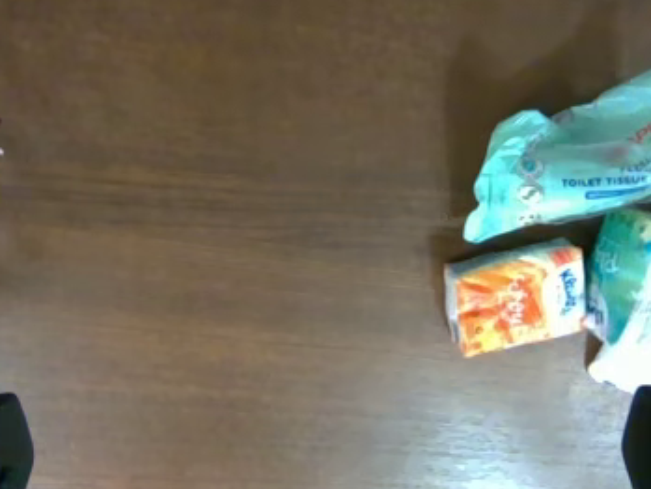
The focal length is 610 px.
> Under 50 cm from my fingertips to the teal pack?
Yes.
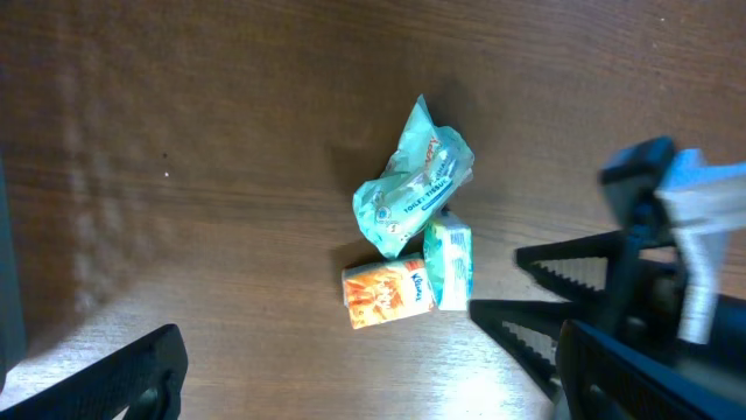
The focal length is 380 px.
> Under 10 cm from my fingertips to the white-and-green tissue pack?
No.
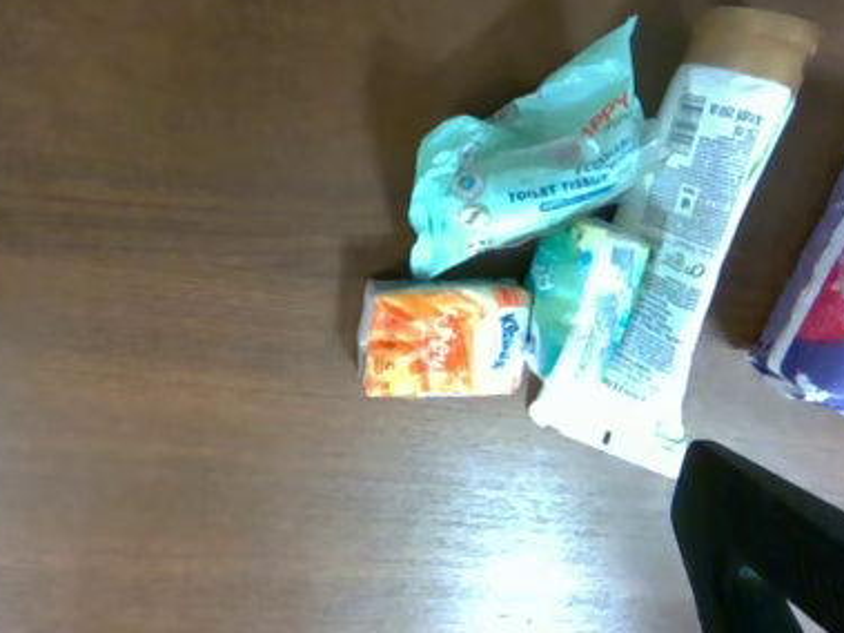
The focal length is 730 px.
> Under 50 cm from my fingertips to the goods located at (444, 342)?
Yes.
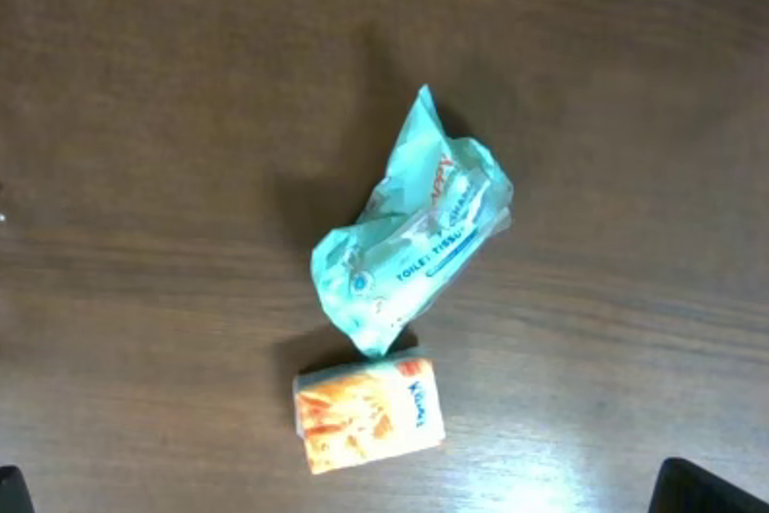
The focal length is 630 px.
> Under 39 cm from my fingertips to the small orange packet?
Yes.
